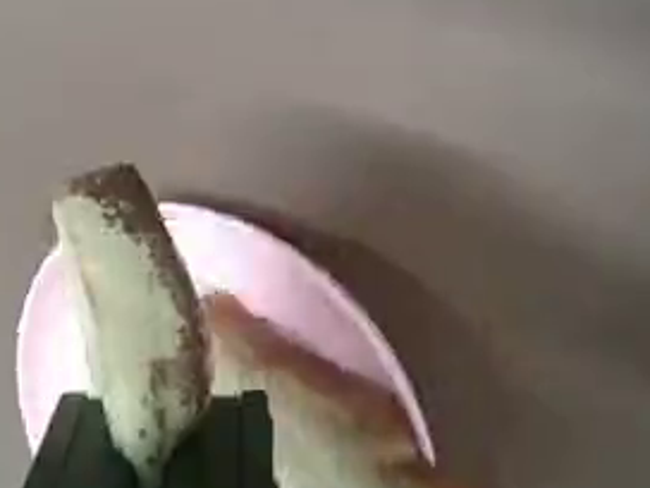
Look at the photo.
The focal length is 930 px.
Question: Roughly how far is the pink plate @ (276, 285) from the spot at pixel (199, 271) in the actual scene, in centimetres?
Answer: 3.7 centimetres

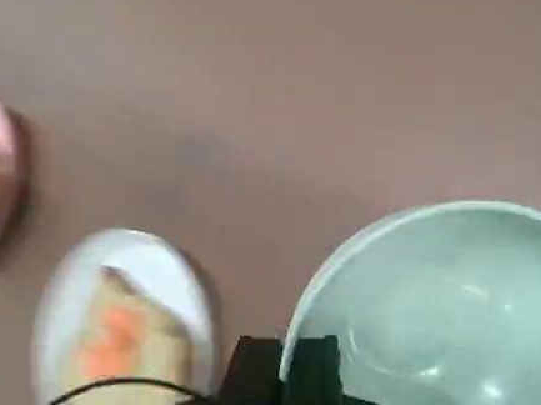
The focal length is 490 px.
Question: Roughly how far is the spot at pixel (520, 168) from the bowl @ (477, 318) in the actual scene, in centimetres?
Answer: 14.8 centimetres

